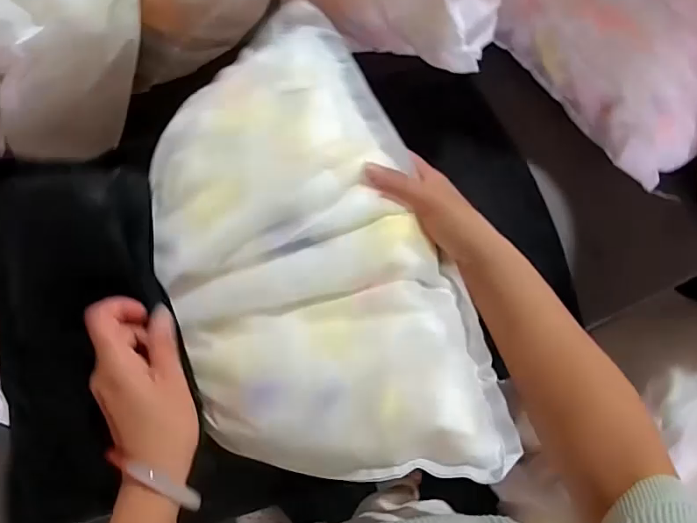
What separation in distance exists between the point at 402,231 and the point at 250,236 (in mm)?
107

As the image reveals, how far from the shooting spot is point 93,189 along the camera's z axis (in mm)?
380

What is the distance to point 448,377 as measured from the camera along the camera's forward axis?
356mm

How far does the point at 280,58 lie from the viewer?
0.421m

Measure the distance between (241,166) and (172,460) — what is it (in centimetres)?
20.6

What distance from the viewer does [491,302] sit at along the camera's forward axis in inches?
15.22

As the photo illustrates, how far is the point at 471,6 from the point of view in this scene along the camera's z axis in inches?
18.02

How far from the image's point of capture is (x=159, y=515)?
0.962 ft

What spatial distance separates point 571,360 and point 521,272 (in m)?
0.071

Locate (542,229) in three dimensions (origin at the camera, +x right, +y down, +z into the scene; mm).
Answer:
(220, -43, 586)

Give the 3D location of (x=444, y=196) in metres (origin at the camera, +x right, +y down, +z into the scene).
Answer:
(0.073, -0.050, 0.405)

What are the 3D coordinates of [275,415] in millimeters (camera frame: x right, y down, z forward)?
(-47, 101, 345)

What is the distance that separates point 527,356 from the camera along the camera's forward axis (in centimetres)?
36.4

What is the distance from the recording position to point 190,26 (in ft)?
1.688

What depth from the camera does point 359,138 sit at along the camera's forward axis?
412 mm
